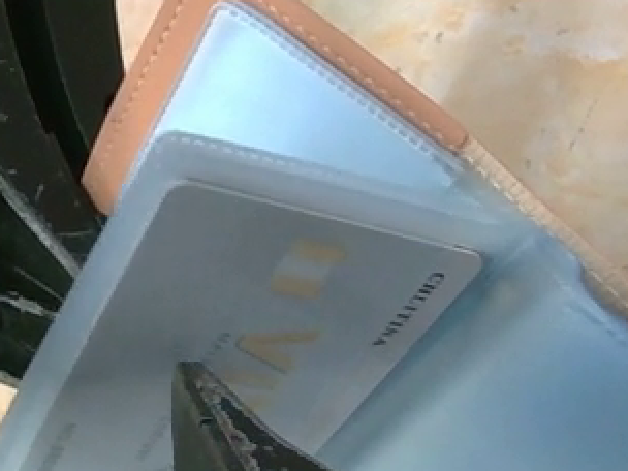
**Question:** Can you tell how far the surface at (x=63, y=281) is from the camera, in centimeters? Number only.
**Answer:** 19.7

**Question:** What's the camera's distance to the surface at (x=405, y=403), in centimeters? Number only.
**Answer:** 17.3

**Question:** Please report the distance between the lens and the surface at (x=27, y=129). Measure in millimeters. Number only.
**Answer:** 183

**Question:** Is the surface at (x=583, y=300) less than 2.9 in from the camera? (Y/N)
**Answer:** N

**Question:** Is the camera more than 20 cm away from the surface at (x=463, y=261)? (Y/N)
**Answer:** N

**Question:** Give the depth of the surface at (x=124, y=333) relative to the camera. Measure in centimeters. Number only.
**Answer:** 13.8

